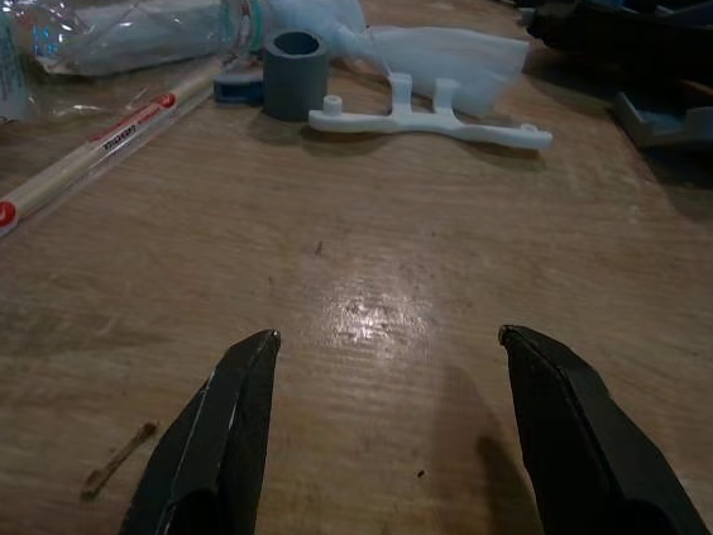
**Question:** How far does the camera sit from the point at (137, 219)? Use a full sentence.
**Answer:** The camera is separated from the point at (137, 219) by 15.8 centimeters.

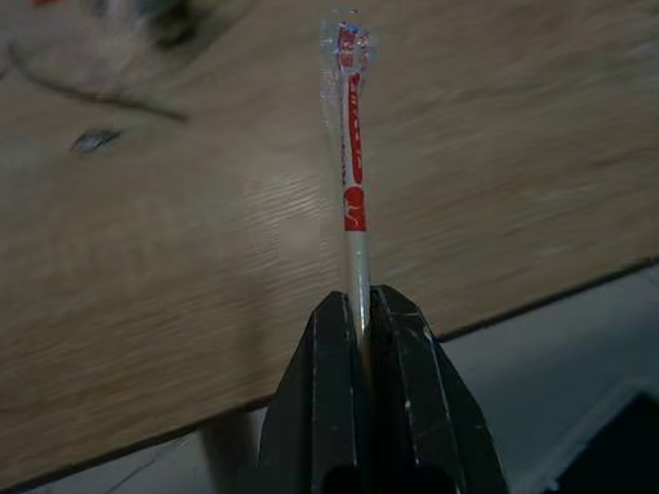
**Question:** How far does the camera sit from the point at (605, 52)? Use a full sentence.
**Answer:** The camera is separated from the point at (605, 52) by 30.7 centimeters.

